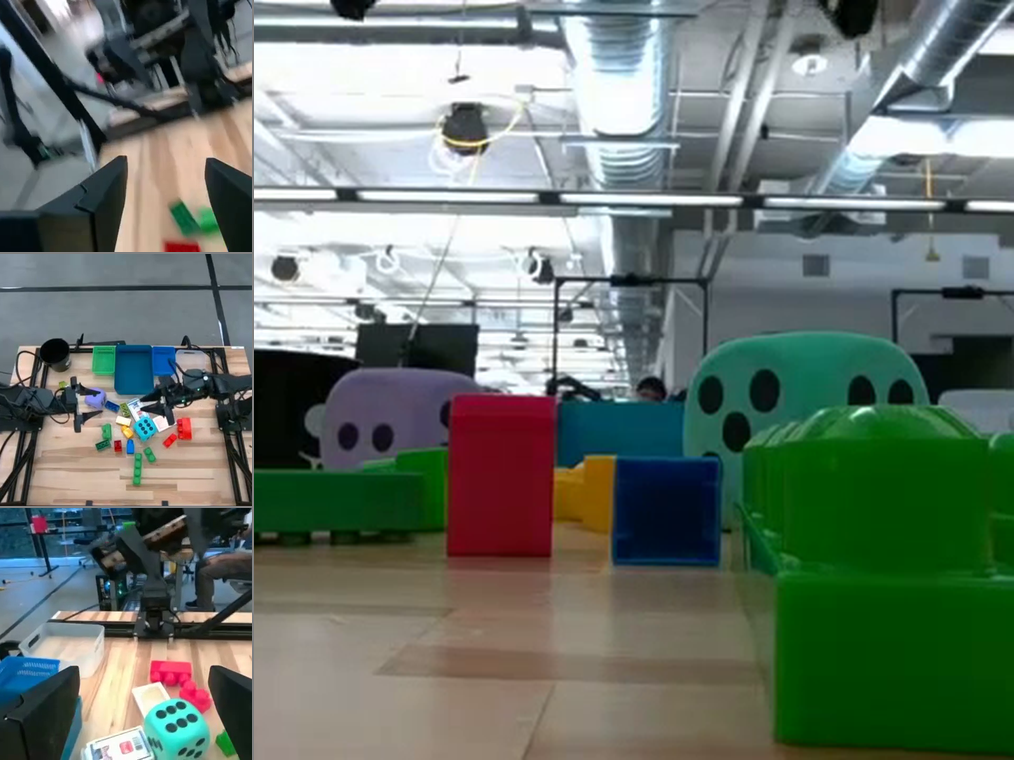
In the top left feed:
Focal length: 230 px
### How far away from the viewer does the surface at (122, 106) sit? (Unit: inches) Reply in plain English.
The z-distance from the camera to the surface at (122, 106) is 25.1 inches.

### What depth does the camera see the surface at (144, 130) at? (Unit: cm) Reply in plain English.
The surface at (144, 130) sits 68.8 centimeters from the camera.

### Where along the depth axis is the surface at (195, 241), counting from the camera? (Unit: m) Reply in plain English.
Along the camera's viewing axis, the surface at (195, 241) is 0.383 meters out.

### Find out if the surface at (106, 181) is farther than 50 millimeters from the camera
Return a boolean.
true

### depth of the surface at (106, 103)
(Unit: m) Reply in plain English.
The surface at (106, 103) is at a depth of 0.638 meters.

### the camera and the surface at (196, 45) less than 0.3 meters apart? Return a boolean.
false

